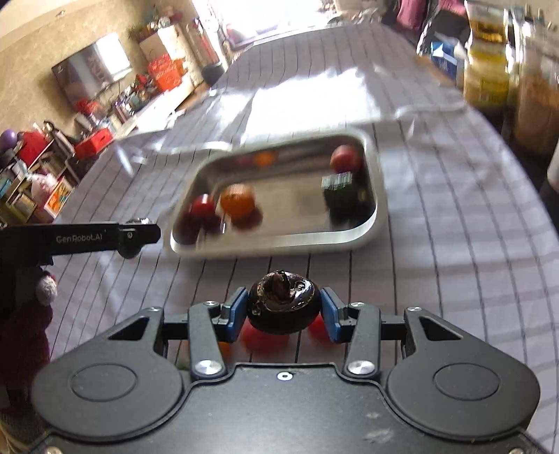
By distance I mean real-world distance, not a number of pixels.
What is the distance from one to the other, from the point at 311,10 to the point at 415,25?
1.898 meters

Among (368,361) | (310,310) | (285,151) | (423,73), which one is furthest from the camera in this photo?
(423,73)

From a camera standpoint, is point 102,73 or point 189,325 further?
point 102,73

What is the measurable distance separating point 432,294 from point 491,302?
2.33 inches

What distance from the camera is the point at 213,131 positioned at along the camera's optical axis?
1.664 feet

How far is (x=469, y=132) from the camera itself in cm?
29.7

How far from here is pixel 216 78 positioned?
3411 millimetres

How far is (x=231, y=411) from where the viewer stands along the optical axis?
0.042 meters

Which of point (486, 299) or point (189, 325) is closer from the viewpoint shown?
point (189, 325)

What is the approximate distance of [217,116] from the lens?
1.842 ft

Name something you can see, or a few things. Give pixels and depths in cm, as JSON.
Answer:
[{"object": "green cucumber chunk", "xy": [340, 190], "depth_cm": 25.5}, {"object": "blurry red fruit", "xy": [345, 159], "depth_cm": 28.3}, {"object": "shiny metal tray", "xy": [378, 195], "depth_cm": 23.6}]

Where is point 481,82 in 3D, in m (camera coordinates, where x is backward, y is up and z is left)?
(-0.278, 0.235, -0.310)

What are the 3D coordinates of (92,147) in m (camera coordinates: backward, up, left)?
(-1.877, 0.770, 1.842)

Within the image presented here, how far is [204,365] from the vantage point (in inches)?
2.21

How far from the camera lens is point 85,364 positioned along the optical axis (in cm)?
4.5

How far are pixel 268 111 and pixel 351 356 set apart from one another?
473mm

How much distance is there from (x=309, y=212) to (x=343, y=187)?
0.056 metres

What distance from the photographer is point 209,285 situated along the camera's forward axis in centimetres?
26.8
